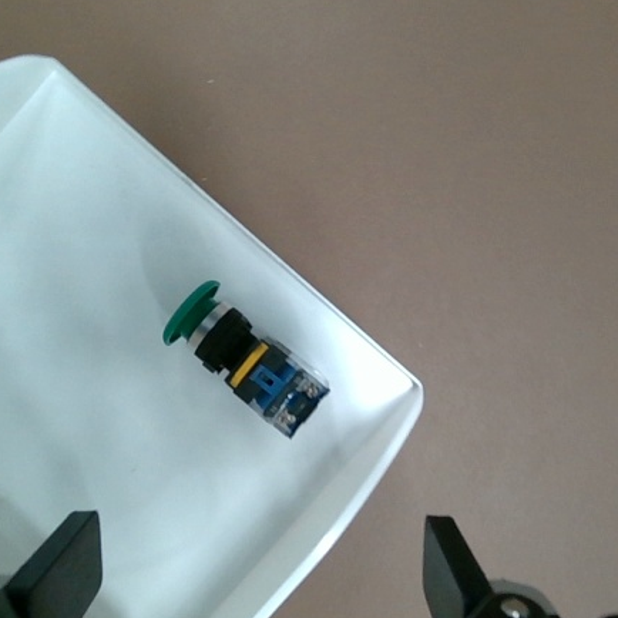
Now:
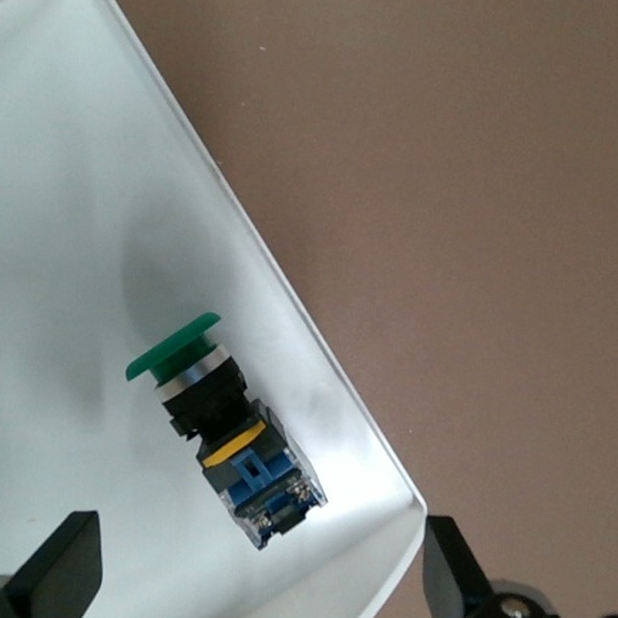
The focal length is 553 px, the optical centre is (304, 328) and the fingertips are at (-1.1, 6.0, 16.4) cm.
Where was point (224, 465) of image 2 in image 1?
[245, 381]
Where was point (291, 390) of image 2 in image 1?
[289, 322]
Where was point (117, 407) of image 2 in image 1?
[170, 369]
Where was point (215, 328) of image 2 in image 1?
[220, 291]
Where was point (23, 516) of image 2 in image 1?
[127, 467]
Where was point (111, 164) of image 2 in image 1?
[116, 201]
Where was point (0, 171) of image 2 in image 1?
[42, 231]
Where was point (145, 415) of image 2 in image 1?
[190, 368]
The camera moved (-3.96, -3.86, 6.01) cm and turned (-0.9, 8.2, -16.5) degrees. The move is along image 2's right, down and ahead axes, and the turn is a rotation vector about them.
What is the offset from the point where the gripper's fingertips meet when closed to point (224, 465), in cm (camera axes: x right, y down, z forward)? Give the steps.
In image 1: (245, 381)
Lens distortion: small
Without the rotation = (245, 381) rotated by (0.9, -8.2, 16.5) degrees = (152, 343)
Parallax in y = 343 - 465 = -122 px
Pixels from centre = 343 - 328 = 15 px
Depth = (focal length × move down - pixels from centre × move ahead) / parallax = (553 × (-3.86) - 15 × 6.01) / (-122) = (-2134.58 - 90.15) / (-122) = -2224.73 / (-122) = 18.2 cm
Right of the camera = (x - centre x) × depth / focal length = (224 - 304) × 18.2 / 553 = -2.6 cm
Down from the camera = (y - centre y) × depth / focal length = (465 - 328) × 18.2 / 553 = 4.5 cm
Offset = (right, down, depth) - fingertips = (-2.6, 4.5, 18.2) - (-1.1, 6.0, 16.4) = (-1.5, -1.5, 1.8) cm
Between the fingers? no
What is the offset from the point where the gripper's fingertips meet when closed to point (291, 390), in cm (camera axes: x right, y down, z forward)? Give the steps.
In image 1: (289, 322)
Lens distortion: small
Without the rotation = (289, 322) rotated by (0.9, -8.2, 16.5) degrees = (214, 298)
Parallax in y = 298 - 390 = -92 px
Pixels from centre = 298 - 328 = -30 px
Depth = (focal length × move down - pixels from centre × move ahead) / parallax = (553 × (-3.86) - (-30) × 6.01) / (-92) = (-2134.58 - (-180.3)) / (-92) = -1954.28 / (-92) = 21.2 cm
Right of the camera = (x - centre x) × depth / focal length = (291 - 304) × 21.2 / 553 = -0.5 cm
Down from the camera = (y - centre y) × depth / focal length = (390 - 328) × 21.2 / 553 = 2.4 cm
Offset = (right, down, depth) - fingertips = (-0.5, 2.4, 21.2) - (-1.1, 6.0, 16.4) = (0.6, -3.6, 4.8) cm
Between the fingers? no
